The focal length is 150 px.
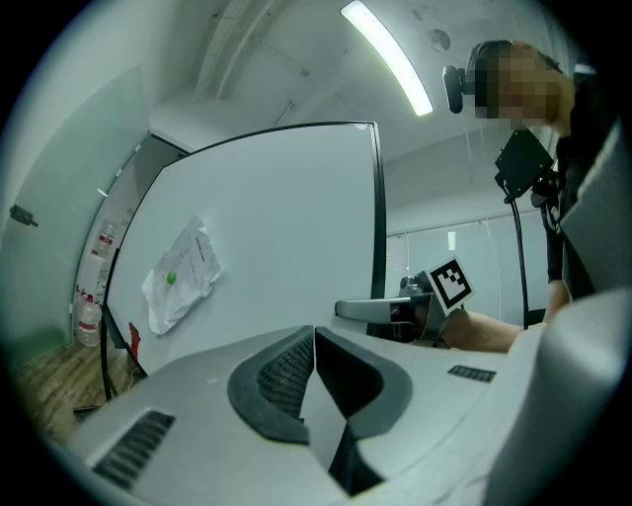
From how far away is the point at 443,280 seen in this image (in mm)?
158

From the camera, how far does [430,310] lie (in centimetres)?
15.5

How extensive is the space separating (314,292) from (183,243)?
33.4 centimetres

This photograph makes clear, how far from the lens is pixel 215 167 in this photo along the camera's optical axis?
395 millimetres

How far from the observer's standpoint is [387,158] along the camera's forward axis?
2278mm

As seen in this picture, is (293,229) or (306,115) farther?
(306,115)

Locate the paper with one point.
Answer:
(177, 281)

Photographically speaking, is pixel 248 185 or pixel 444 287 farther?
pixel 248 185

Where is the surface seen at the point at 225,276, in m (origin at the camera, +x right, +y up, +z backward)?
(-0.166, -0.043, -0.247)

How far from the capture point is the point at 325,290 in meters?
0.211

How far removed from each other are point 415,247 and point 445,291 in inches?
82.29

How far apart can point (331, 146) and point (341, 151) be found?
35mm

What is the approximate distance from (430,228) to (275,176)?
2.212 m

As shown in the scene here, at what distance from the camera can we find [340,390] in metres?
0.072

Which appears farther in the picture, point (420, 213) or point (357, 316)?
point (420, 213)

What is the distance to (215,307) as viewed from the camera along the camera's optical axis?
0.230m

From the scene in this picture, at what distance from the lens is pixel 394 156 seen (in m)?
2.204

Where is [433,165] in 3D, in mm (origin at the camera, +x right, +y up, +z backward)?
(1878, 1402, -1825)
